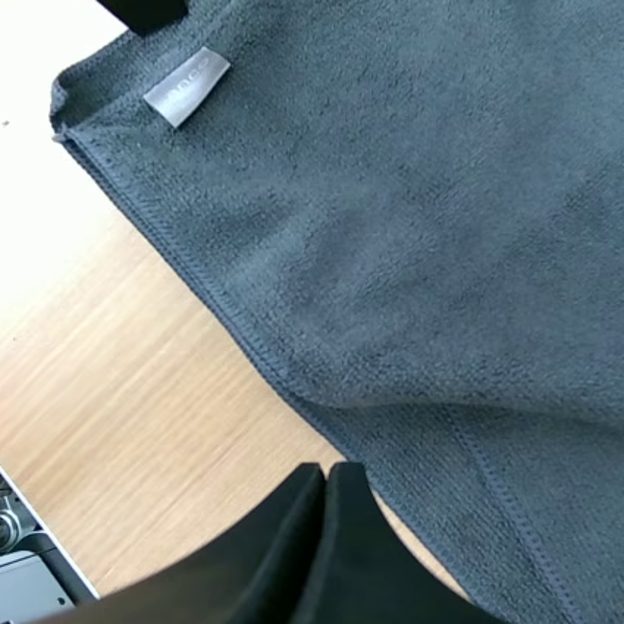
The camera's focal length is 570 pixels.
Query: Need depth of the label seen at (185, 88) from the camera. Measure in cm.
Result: 22.2 cm
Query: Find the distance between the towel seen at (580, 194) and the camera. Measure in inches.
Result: 8.1 in
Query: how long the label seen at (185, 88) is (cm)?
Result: 3.3 cm
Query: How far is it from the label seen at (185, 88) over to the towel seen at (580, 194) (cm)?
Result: 15.7 cm
